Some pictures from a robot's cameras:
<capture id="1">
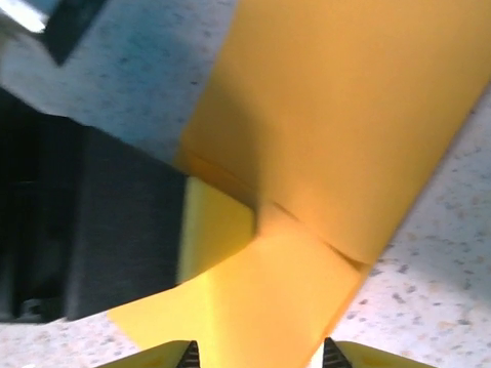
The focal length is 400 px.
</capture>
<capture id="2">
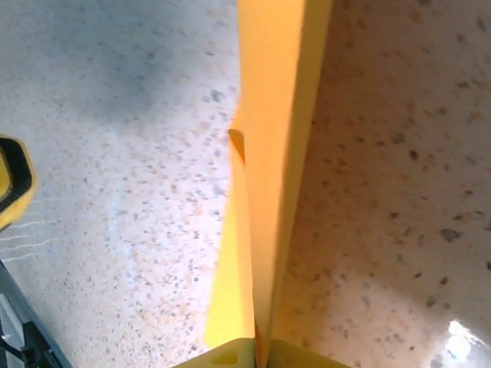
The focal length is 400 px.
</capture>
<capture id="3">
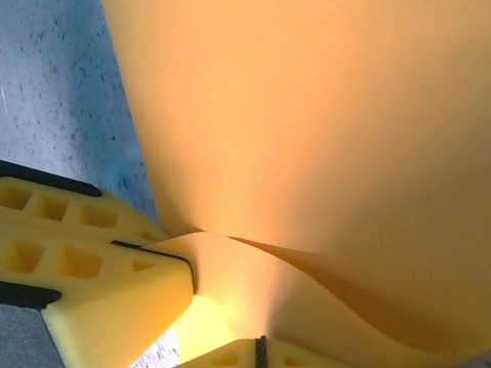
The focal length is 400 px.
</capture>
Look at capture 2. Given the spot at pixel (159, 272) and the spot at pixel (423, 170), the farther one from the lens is the spot at pixel (159, 272).
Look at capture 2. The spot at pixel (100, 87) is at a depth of 9 in.
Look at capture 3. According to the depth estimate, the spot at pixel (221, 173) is 4 in from the camera.
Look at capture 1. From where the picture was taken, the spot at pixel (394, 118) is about 5 in away.
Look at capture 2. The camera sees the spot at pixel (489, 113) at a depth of 3 in.
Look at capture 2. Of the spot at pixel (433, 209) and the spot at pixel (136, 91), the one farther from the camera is the spot at pixel (136, 91).
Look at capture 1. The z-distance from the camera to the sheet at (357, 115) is 6 in.
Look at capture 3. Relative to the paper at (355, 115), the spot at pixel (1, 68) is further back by 8 in.
